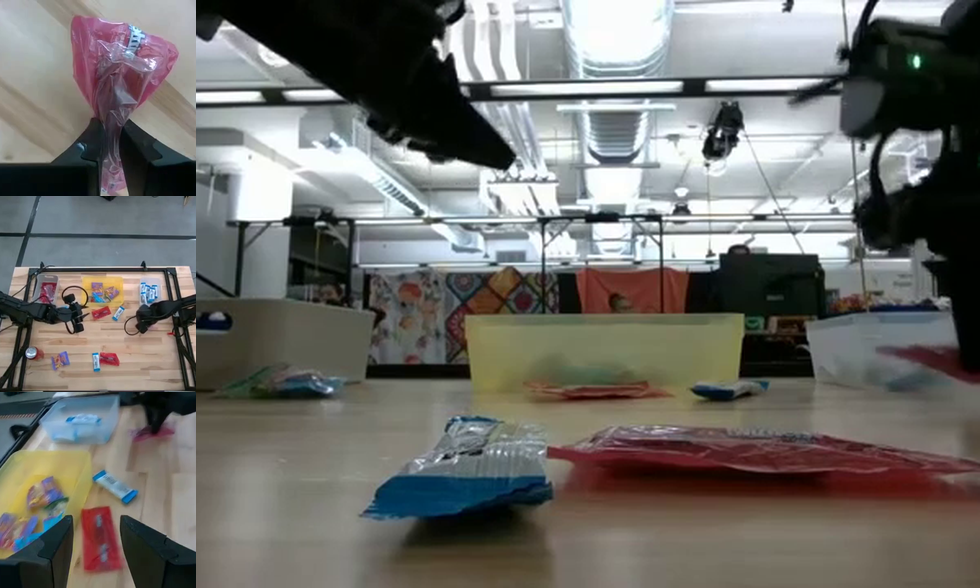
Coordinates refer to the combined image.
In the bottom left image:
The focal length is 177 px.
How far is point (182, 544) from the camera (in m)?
0.247
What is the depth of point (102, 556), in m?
0.258
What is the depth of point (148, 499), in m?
0.306
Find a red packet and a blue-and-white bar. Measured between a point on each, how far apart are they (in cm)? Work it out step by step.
Red packet: at (98, 539), depth ≈ 27.6 cm
Blue-and-white bar: at (115, 485), depth ≈ 33.2 cm
Offset in the image plane ≈ 9.3 cm
Depth offset = 33.2 − 27.6 = 5.6 cm
Distance = √(offset in the image plane² + depth offset²) = √(9.3² + 5.6²) = 10.9 cm
